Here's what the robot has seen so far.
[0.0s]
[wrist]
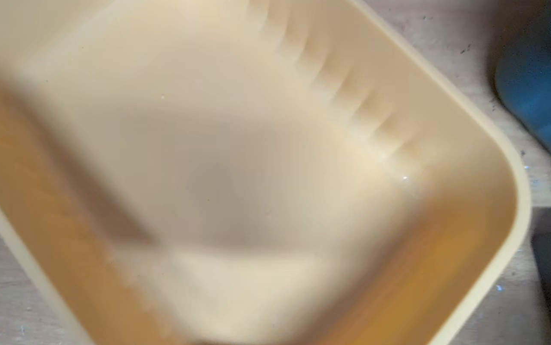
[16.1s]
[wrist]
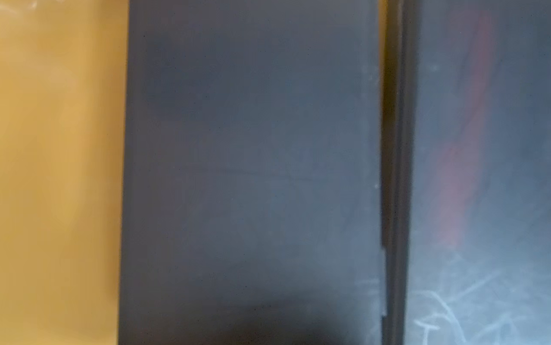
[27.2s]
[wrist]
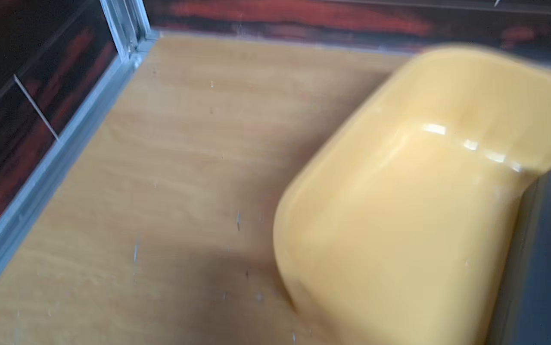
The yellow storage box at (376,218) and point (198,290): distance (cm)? roughly 14 cm
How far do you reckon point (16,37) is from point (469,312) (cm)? roughly 44 cm
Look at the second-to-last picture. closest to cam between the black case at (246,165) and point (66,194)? the black case at (246,165)
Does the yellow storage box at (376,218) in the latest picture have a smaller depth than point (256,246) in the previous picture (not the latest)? no
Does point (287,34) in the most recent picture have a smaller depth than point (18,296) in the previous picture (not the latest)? no
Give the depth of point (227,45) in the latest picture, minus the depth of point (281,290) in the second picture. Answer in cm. 32 cm
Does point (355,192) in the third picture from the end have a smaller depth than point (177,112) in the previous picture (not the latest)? no
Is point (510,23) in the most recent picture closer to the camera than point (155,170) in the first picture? no
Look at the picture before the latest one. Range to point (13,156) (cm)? roughly 10 cm
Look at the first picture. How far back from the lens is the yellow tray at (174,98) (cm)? roughly 24 cm
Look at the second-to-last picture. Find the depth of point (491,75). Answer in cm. roughly 11 cm
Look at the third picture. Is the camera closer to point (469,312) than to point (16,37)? yes
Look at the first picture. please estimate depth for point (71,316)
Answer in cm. roughly 13 cm
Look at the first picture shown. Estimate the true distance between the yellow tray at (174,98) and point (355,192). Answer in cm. roughly 16 cm
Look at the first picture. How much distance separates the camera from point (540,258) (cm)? roughly 24 cm
